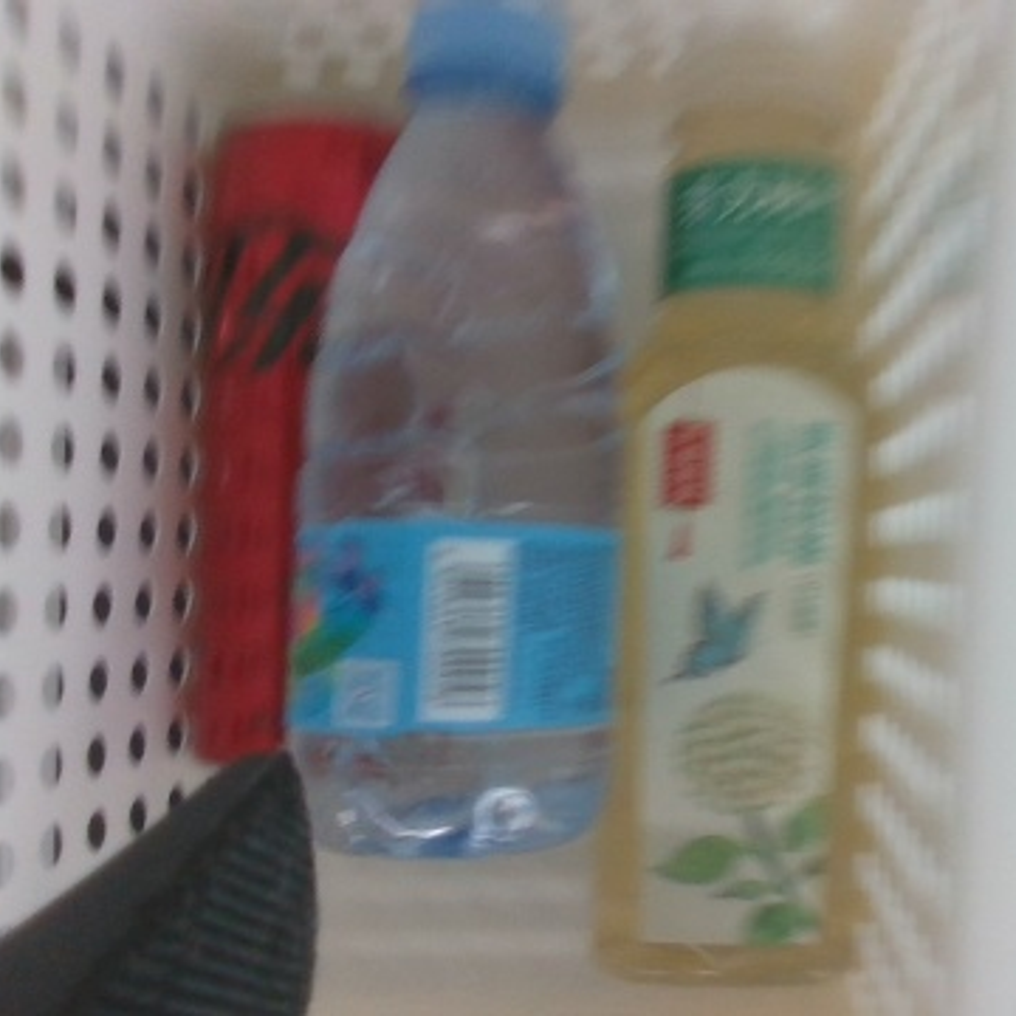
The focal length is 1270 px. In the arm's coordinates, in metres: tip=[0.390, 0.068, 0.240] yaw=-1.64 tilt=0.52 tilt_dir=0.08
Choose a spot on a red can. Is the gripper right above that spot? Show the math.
Red can: at (289, 179)
Spot straight below the gripper: (763, 739)
Error right in the picture ≈ -0.099 m
Error up in the picture ≈ 0.127 m
Picture right, in the arm's axes = (cos(yaw), sin(yaw)) = (cos(-1.64), sin(-1.64)) = (-0.069, -0.998)
Picture up, in the arm's axes = (-sin(yaw), cos(yaw)) = (0.998, -0.069)
Move = error right × picture right + error up × picture up = -0.099 × (-0.069, -0.998) + 0.127 × (0.998, -0.069) = (0.134, 0.090) m
Goal = tip + move = (0.390, 0.068) + (0.134, 0.090) = (0.524, 0.158) m
Length of the move = √(0.134² + 0.090²) = 0.161 m
Lined up (within 0.02 m)? 0.161 ≥ 0.02, so no
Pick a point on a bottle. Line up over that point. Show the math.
Bottle: at (458, 481)
Spot straight below the gripper: (763, 739)
Error right in the picture ≈ -0.054 m
Error up in the picture ≈ 0.051 m
Picture right, in the arm's axes = (cos(yaw), sin(yaw)) = (cos(-1.64), sin(-1.64)) = (-0.069, -0.998)
Picture up, in the arm's axes = (-sin(yaw), cos(yaw)) = (0.998, -0.069)
Move = error right × picture right + error up × picture up = -0.054 × (-0.069, -0.998) + 0.051 × (0.998, -0.069) = (0.055, 0.050) m
Goal = tip + move = (0.390, 0.068) + (0.055, 0.050) = (0.445, 0.118) m
Length of the move = √(0.055² + 0.050²) = 0.074 m
Lined up before moving (within 0.02 m)? 0.074 ≥ 0.02, so no
